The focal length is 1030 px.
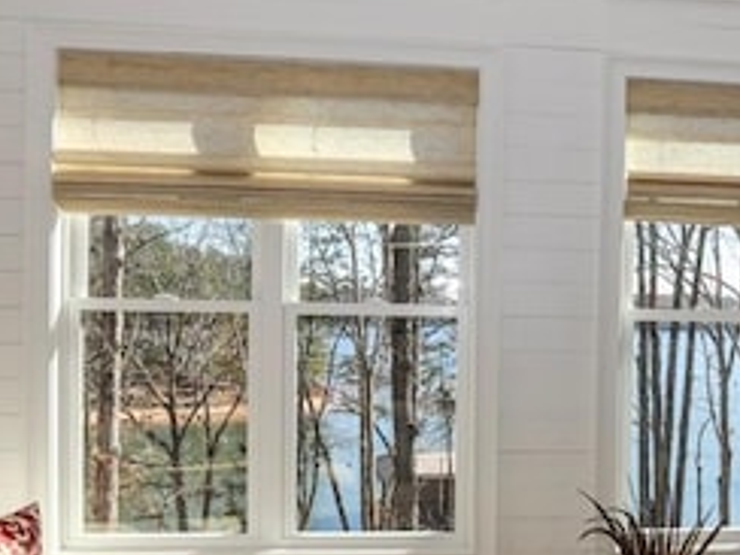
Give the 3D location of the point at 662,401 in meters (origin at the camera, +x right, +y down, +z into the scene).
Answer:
(1.17, 0.50, 3.98)

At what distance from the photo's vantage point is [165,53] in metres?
4.03

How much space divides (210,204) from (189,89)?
0.43m

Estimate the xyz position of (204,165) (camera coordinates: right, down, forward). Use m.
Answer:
(-0.57, -0.40, 3.99)

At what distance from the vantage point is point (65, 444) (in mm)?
4086

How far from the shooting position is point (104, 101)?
4075 mm

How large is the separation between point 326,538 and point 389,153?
149 centimetres

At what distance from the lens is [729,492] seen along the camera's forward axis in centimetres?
394

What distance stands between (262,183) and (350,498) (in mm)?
1239

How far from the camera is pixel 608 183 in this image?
3.90 meters

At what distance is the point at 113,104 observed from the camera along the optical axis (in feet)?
13.3

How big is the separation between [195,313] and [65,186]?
0.63m

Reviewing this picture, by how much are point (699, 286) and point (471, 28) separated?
1.35 meters

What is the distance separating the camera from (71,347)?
412 centimetres

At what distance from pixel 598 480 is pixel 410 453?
2.44 ft

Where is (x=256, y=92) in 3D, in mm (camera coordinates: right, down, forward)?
(-388, -675, 4016)

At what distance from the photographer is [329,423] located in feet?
13.4

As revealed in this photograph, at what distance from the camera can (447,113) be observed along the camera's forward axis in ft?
13.0
